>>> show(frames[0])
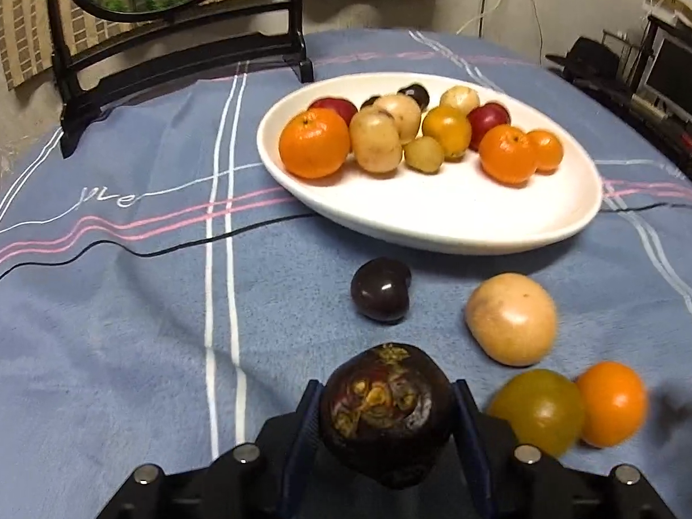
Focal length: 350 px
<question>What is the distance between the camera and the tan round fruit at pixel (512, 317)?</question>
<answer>0.144 meters</answer>
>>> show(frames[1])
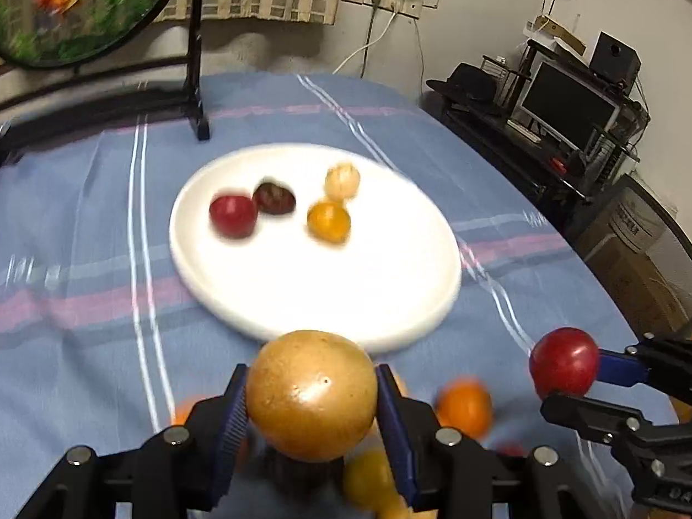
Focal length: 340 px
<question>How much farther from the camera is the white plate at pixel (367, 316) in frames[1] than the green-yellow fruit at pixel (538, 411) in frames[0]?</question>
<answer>0.155 meters</answer>
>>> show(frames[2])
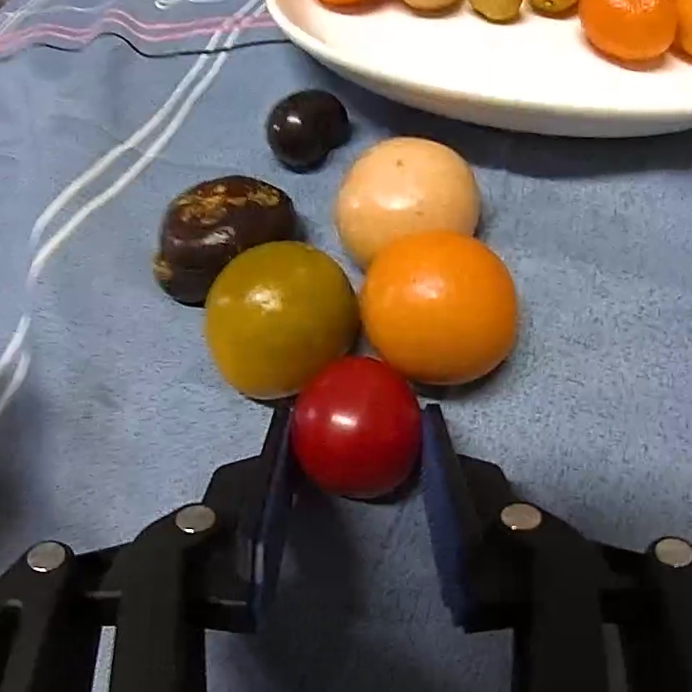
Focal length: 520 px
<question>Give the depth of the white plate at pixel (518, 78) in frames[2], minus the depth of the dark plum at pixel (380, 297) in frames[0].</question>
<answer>0.034 meters</answer>
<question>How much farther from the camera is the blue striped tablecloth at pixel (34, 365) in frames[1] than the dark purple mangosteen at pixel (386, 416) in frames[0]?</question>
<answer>0.079 meters</answer>
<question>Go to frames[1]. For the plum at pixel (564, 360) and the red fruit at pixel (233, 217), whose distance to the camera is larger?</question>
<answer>the red fruit</answer>
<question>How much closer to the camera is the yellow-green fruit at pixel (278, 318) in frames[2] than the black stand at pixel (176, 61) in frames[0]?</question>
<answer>0.209 meters</answer>
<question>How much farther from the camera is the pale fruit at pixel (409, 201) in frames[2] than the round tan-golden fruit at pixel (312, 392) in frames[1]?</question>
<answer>0.042 meters</answer>
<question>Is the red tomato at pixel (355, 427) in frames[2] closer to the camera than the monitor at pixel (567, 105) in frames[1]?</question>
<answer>yes</answer>
